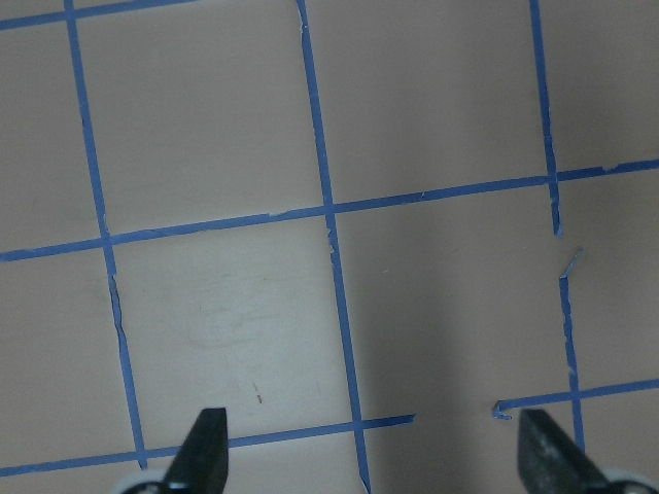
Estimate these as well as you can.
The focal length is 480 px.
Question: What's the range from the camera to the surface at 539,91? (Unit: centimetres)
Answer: The camera is separated from the surface at 539,91 by 50.3 centimetres.

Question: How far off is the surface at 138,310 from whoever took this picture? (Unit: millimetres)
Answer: In camera coordinates, the surface at 138,310 has a depth of 515 millimetres.

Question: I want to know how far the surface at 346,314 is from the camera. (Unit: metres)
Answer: The depth of the surface at 346,314 is 0.518 metres.

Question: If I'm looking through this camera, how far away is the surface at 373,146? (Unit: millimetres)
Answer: The depth of the surface at 373,146 is 506 millimetres.

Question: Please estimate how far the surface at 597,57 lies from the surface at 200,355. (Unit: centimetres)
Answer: The vector from the surface at 597,57 to the surface at 200,355 has a length of 53.0 centimetres.

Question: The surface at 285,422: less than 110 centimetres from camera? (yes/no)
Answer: Yes

